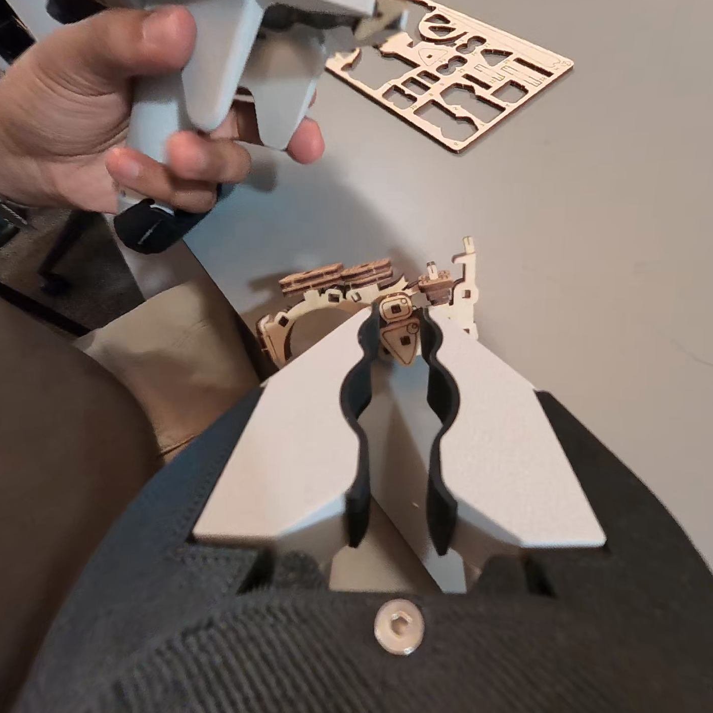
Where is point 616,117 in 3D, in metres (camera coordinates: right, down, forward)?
(0.136, -0.125, 0.193)

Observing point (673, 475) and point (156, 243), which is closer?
point (673, 475)

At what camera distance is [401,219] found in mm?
205

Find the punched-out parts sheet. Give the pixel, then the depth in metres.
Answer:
(468, 80), 0.235 metres

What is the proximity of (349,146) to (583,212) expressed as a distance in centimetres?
13.9

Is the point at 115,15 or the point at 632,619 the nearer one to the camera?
the point at 632,619

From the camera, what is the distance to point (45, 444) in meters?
0.208

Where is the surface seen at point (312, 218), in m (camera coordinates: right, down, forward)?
(-0.022, -0.076, 0.224)

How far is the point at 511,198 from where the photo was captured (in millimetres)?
191

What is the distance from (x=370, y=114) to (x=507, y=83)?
0.083m

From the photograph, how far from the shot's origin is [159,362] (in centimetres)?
30.0

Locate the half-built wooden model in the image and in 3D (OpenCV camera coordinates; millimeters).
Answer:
[368,285], at (6, -27, 152)

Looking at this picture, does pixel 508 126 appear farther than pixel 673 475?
Yes

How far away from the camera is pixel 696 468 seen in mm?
124

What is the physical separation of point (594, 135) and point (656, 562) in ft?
0.696

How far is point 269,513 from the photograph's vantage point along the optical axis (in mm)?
70

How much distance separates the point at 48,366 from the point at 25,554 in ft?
0.338

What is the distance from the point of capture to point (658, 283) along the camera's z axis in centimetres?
15.2

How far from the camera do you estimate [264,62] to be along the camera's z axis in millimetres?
171

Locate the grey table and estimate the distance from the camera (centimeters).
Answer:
[678, 227], 15.9 centimeters
